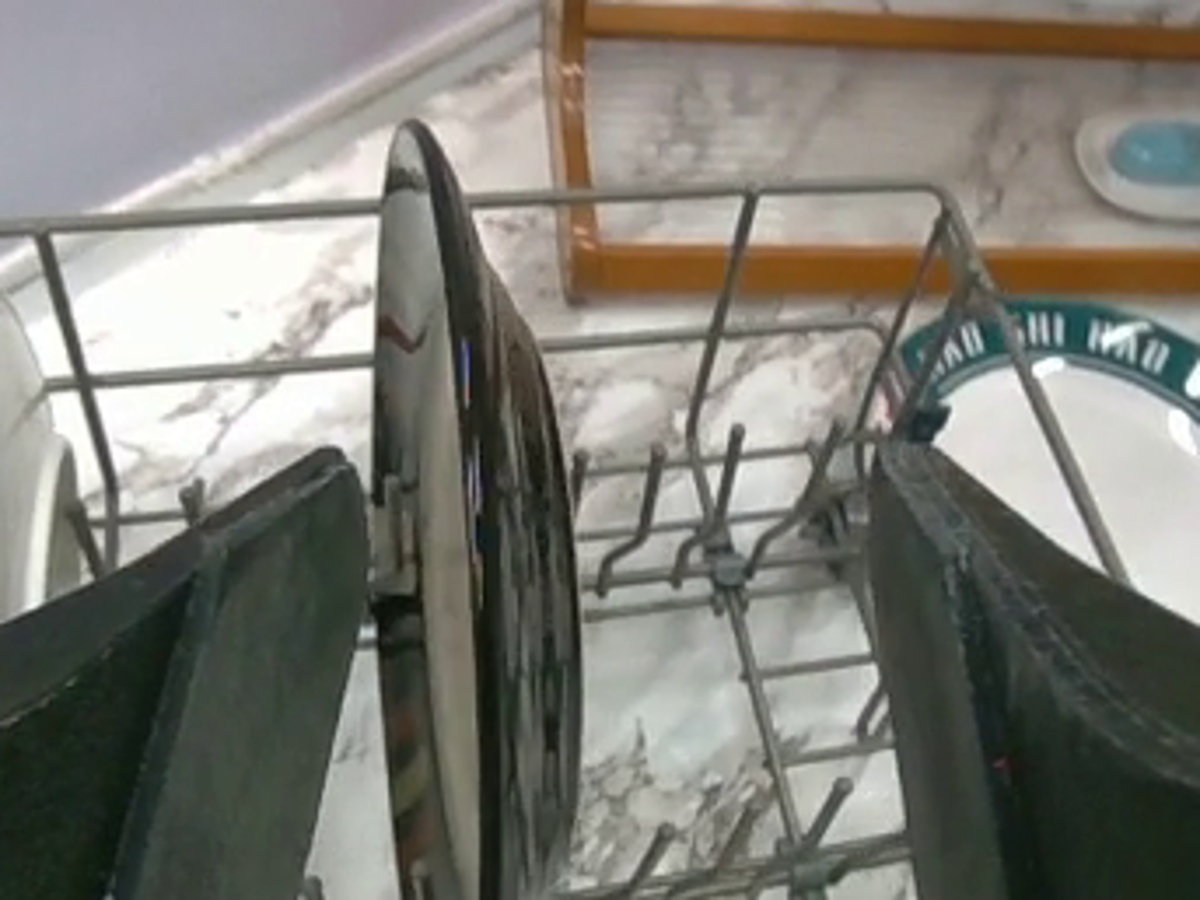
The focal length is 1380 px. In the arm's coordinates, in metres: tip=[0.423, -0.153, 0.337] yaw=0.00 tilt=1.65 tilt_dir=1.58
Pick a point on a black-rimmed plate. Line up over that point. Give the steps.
Black-rimmed plate: at (477, 611)
Where the gripper would land: (545, 892)
Offset right in the image: about -0.016 m
Offset up in the image: about 0.029 m
Image right, in the arm's axes = (cos(yaw), sin(yaw)) = (cos(0.00), sin(0.00)) = (1.000, 0.000)
Image up, in the arm's axes = (-sin(yaw), cos(yaw)) = (0.000, 1.000)
Move = offset right * image right + offset up * image up = -0.016 * (1.000, 0.000) + 0.029 * (0.000, 1.000) = (-0.016, 0.029) m
Goal = tip + move = (0.423, -0.153) + (-0.016, 0.029) = (0.407, -0.124) m
Length of the move = sqrt((-0.016)^2 + 0.029^2) = 0.033 m
Already lined up (within 0.02 m)? 0.033 >= 0.02, so no
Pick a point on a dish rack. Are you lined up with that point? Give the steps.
Dish rack: at (725, 513)
Where the gripper would land: (545, 892)
Offset right in the image: about 0.063 m
Offset up in the image: about 0.200 m
Image right, in the arm's axes = (cos(yaw), sin(yaw)) = (cos(0.00), sin(0.00)) = (1.000, 0.000)
Image up, in the arm's axes = (-sin(yaw), cos(yaw)) = (0.000, 1.000)
Move = offset right * image right + offset up * image up = 0.063 * (1.000, 0.000) + 0.200 * (0.000, 1.000) = (0.063, 0.200) m
Goal = tip + move = (0.423, -0.153) + (0.063, 0.200) = (0.486, 0.047) m
Length of the move = sqrt(0.063^2 + 0.200^2) = 0.210 m
Lined up (within 0.02 m)? 0.210 >= 0.02, so no
